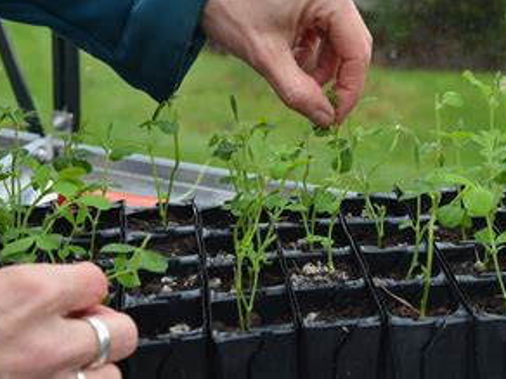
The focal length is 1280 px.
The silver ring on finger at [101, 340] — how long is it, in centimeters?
It's 2.5 centimeters long.

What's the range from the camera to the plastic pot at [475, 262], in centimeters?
Somewhere near 84.2 centimeters.

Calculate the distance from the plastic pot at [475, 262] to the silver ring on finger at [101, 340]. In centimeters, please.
About 28.5 centimeters apart.

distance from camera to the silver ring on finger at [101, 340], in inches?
25.9 inches or so.

